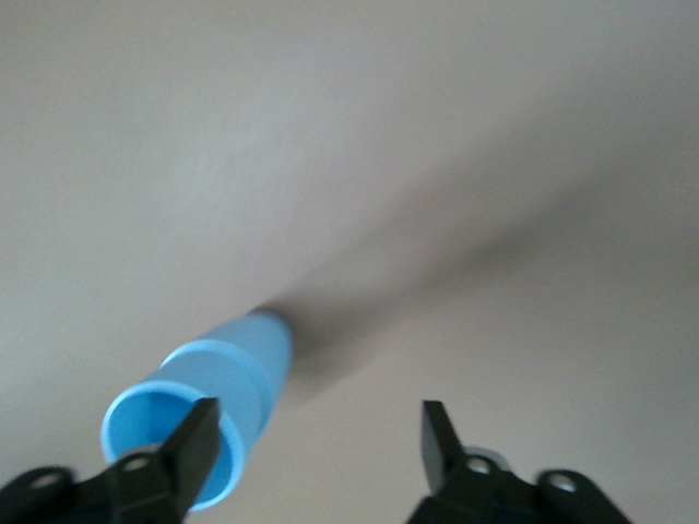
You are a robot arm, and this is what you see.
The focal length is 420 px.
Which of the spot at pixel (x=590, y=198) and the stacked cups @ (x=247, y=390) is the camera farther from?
The spot at pixel (x=590, y=198).
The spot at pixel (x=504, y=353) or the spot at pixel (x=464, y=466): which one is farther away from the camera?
The spot at pixel (x=504, y=353).
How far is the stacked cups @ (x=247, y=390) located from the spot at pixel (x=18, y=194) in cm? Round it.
About 29 centimeters.
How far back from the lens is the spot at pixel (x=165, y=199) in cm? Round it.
About 35 centimeters.
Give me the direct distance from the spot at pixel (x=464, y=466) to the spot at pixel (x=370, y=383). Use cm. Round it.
About 28 centimeters.
